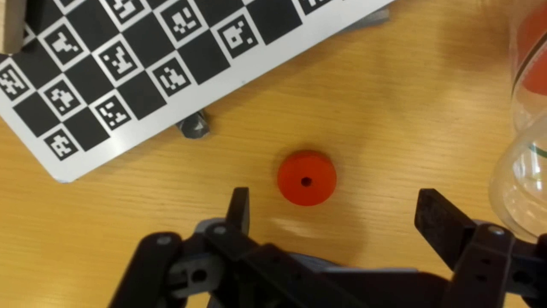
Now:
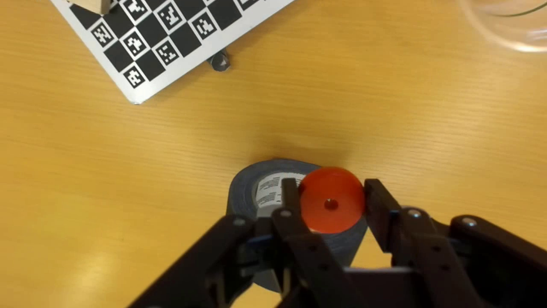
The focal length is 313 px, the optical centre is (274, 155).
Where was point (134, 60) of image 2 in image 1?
[61, 122]
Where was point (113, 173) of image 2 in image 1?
[32, 266]
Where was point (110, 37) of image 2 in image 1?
[23, 87]
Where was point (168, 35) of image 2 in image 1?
[115, 88]
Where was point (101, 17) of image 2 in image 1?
[8, 57]
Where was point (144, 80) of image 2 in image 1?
[77, 150]
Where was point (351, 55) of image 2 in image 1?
[379, 123]
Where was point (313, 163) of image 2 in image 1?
[318, 257]
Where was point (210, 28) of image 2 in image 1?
[181, 81]
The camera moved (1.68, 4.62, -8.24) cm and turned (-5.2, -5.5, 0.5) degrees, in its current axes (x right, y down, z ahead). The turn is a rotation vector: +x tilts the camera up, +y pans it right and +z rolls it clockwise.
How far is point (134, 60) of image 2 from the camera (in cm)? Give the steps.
Match in image 1: (61, 122)
Lens distortion: small
With the camera's turn undone = (61, 122) rotated by (5.2, 5.5, -0.5) degrees = (100, 97)
Disparity in y = 97 - 60 = 37 px
Pixels from centre = 97 - 155 = -58 px
Depth = (focal length · move down - pixels from centre · move ahead) / disparity = (313 · 4.62 - (-58) · (-8.24)) / 37 = (1446.06 - 477.92) / 37 = 968.14 / 37 = 26.2 cm
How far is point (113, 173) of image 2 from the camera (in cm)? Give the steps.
Match in image 1: (32, 266)
Lens distortion: small
With the camera's turn undone = (32, 266) rotated by (5.2, 5.5, -0.5) degrees = (83, 231)
Disparity in y = 231 - 173 = 58 px
Pixels from centre = 231 - 155 = 76 px
Depth = (focal length · move down - pixels from centre · move ahead) / disparity = (313 · 4.62 - 76 · (-8.24)) / 58 = (1446.06 - (-626.24)) / 58 = 2072.3 / 58 = 35.7 cm
